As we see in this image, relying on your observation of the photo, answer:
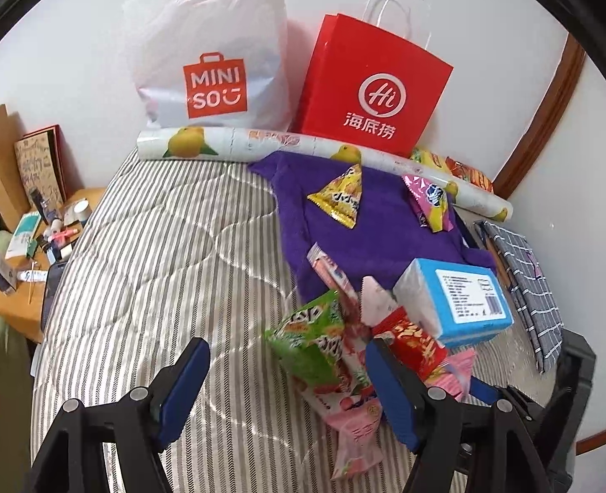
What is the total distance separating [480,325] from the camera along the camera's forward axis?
221mm

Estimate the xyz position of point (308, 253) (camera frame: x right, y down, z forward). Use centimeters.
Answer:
(0.5, 0.7, 24.0)

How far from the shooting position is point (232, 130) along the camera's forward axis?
34.6 centimetres

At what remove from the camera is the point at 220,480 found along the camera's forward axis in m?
0.123

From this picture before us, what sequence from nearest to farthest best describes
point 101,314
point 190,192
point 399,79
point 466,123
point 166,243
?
point 101,314
point 166,243
point 190,192
point 399,79
point 466,123

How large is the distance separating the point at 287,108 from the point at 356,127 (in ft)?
0.410

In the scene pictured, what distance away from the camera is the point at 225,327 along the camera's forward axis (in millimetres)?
212

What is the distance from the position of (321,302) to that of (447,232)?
1.090 ft

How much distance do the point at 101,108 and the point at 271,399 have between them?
2.062ft

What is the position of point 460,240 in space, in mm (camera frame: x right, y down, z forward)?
(278, -17, 395)

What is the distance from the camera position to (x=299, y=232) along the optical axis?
0.845ft

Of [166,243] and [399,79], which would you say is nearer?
[166,243]

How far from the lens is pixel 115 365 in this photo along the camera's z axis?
156mm

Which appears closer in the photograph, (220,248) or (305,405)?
(305,405)

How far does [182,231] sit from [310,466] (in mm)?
269

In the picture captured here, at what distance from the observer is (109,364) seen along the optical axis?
15.4cm

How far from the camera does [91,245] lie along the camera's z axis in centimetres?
22.5

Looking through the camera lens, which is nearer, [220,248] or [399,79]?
[220,248]

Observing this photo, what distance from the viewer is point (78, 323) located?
164 mm

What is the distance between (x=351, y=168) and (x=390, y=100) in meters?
0.178

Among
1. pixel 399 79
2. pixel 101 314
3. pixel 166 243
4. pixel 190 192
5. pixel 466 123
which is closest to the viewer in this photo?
pixel 101 314

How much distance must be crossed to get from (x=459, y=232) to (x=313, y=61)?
392mm

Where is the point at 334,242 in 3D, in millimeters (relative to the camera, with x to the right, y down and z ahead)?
(38, -5, 314)
